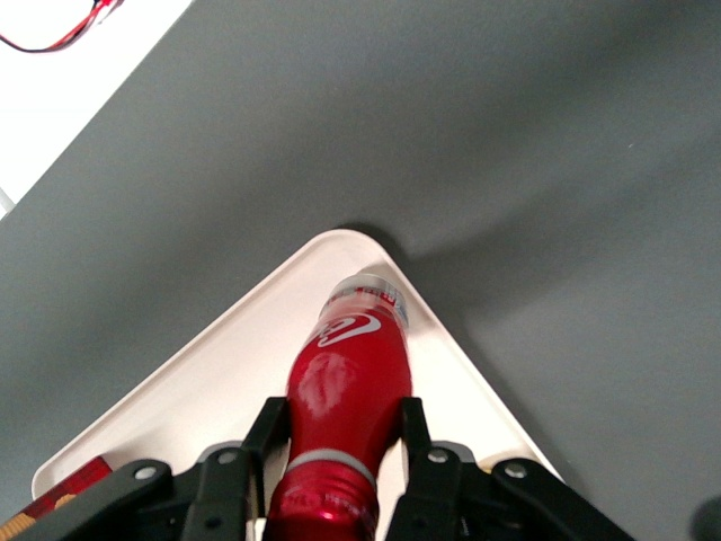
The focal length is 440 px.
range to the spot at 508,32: 245 mm
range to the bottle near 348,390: 134 mm
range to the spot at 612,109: 242 mm
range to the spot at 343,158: 275 mm
